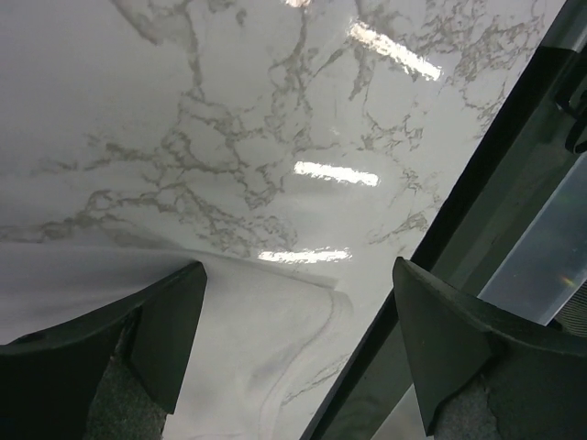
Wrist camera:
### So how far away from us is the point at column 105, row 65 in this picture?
9.4 cm

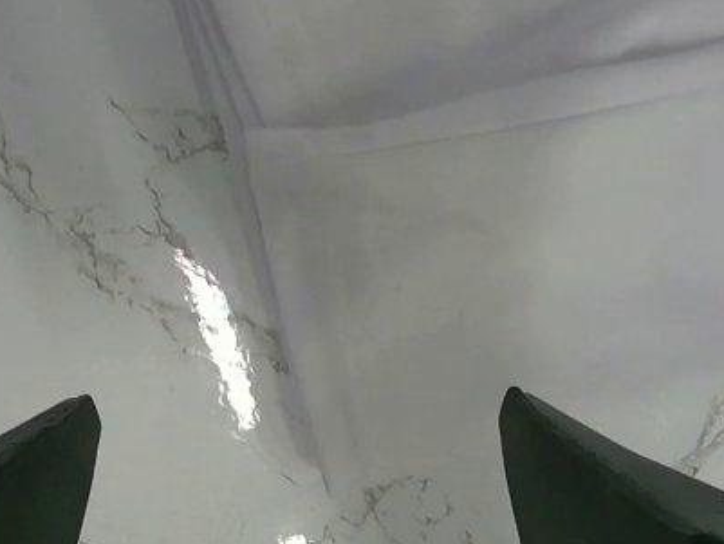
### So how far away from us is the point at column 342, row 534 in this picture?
24.5 cm

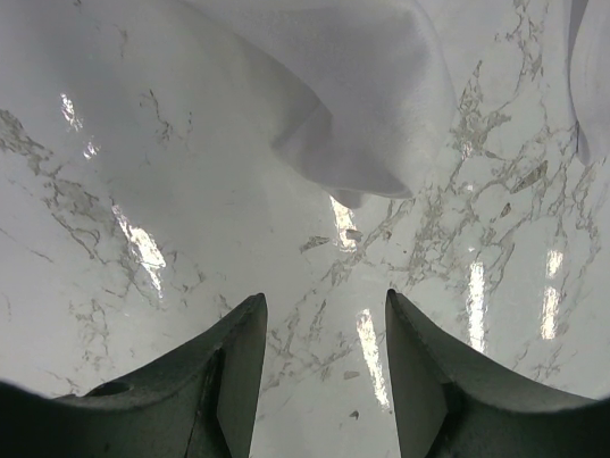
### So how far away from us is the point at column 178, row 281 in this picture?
19.6 cm

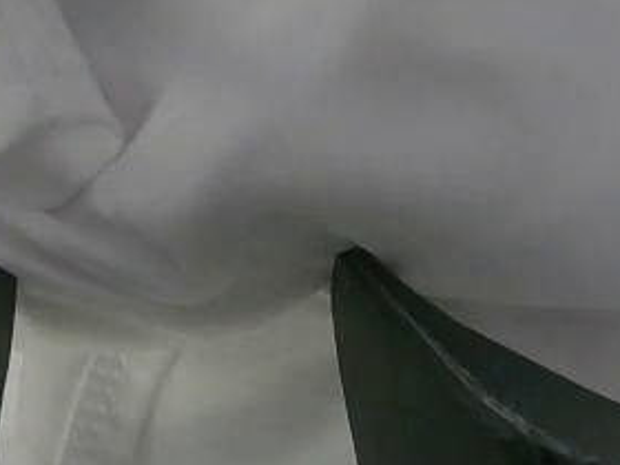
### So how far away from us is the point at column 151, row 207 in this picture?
14.7 cm

